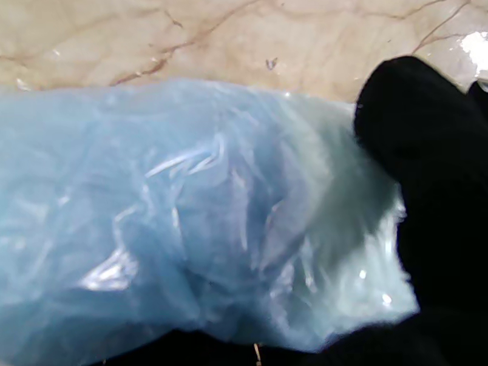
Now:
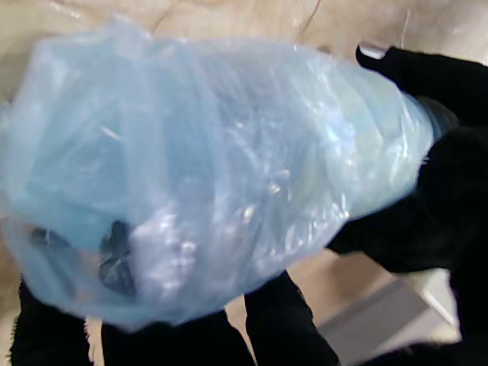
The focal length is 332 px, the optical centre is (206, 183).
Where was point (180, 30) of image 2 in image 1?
[249, 34]
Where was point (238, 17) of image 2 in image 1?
[319, 41]
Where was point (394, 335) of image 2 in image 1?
out of view
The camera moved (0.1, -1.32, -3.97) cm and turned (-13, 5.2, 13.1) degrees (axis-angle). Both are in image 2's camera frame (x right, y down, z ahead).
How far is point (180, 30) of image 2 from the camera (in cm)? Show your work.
In image 1: (249, 34)
Lens distortion: small
With the camera's turn undone = (249, 34) rotated by (13, -5.2, -13.1) degrees = (174, -71)
Shift in y = -71 - 30 = -101 px
Pixels from centre = -71 - 183 = -254 px
Depth = (focal length * move down - pixels from centre * move ahead) / shift = (332 * (-1.32) - (-254) * (-3.97)) / (-101) = (-438.24 - 1008.38) / (-101) = -1446.62 / (-101) = 14.3 cm
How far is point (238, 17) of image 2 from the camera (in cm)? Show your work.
In image 1: (319, 41)
Lens distortion: small
With the camera's turn undone = (319, 41) rotated by (13, -5.2, -13.1) degrees = (252, -77)
Shift in y = -77 - 17 = -94 px
Pixels from centre = -77 - 183 = -260 px
Depth = (focal length * move down - pixels from centre * move ahead) / shift = (332 * (-1.32) - (-260) * (-3.97)) / (-94) = (-438.24 - 1032.2) / (-94) = -1470.44 / (-94) = 15.6 cm
